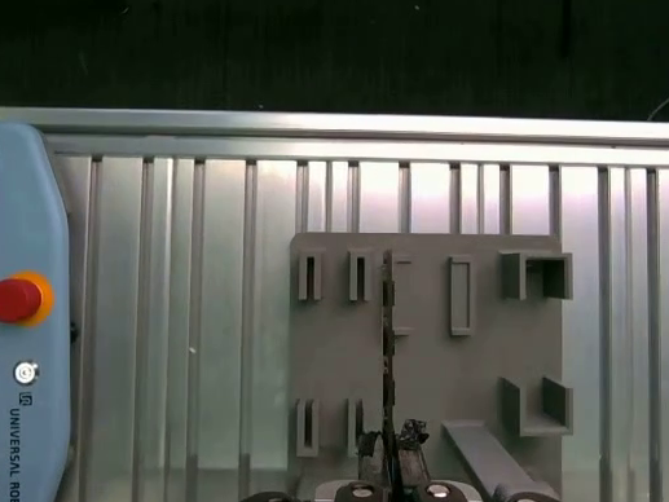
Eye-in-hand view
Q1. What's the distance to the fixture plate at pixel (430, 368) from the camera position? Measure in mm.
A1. 385

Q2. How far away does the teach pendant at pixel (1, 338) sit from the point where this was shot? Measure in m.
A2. 0.354

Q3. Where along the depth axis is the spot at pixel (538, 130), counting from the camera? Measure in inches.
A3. 15.5

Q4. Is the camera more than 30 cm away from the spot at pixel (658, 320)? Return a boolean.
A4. true

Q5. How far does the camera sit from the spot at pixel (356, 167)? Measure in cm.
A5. 39.9

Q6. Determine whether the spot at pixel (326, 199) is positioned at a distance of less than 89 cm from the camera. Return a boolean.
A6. true

